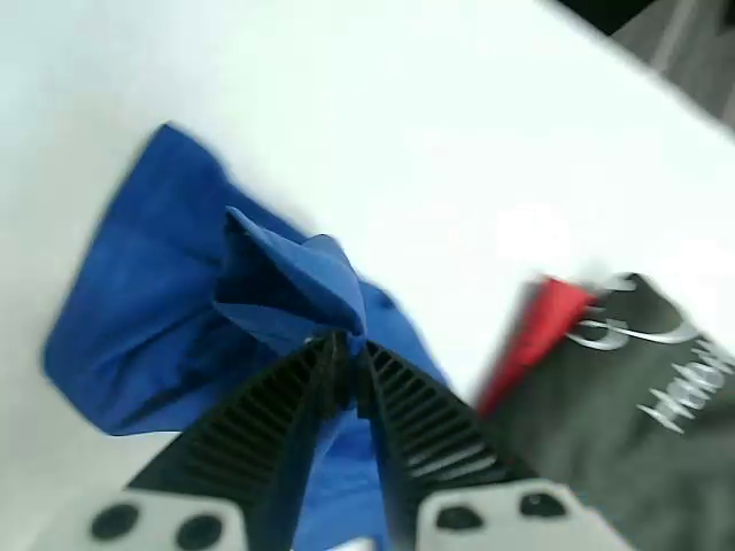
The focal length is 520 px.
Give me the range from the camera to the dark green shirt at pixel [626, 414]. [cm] ~27.4 cm
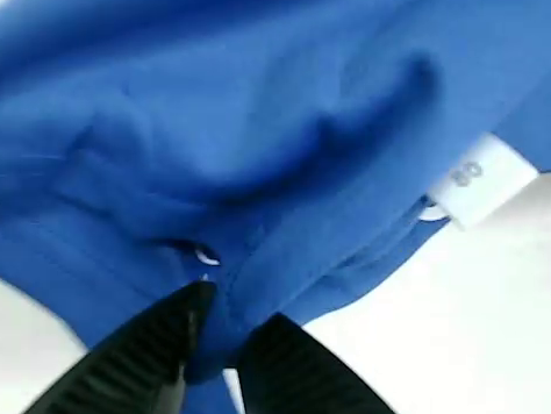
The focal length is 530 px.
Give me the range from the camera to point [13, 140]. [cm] ~13.7 cm
